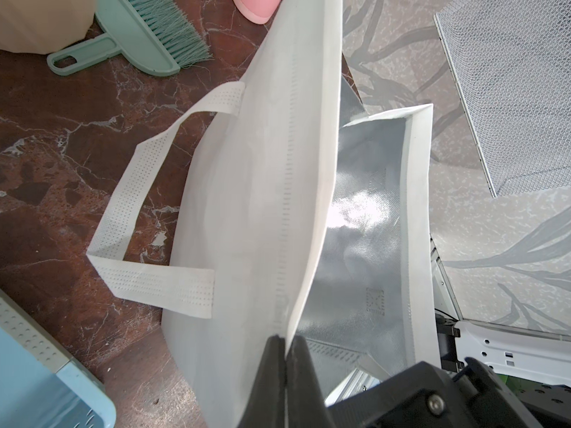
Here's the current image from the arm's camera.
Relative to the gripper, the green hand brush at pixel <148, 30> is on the left.
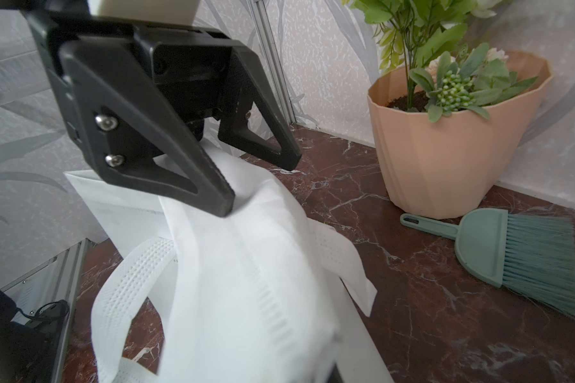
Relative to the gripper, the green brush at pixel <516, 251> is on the right.
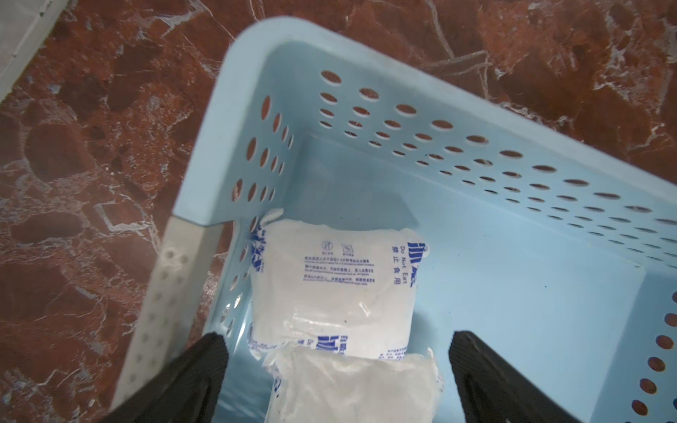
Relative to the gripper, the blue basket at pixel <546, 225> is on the right.
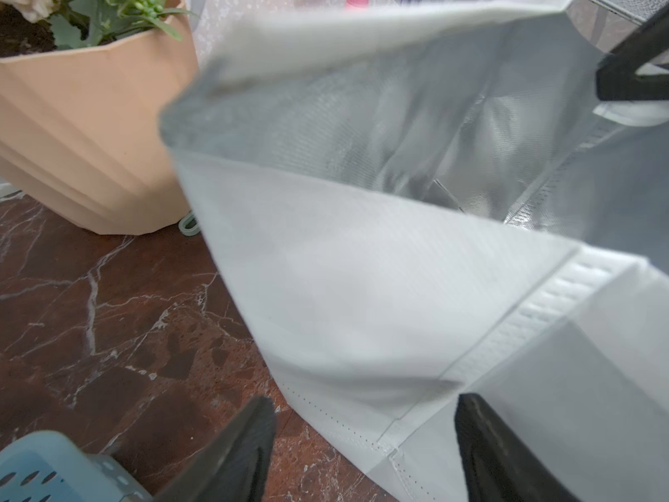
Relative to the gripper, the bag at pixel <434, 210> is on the right.
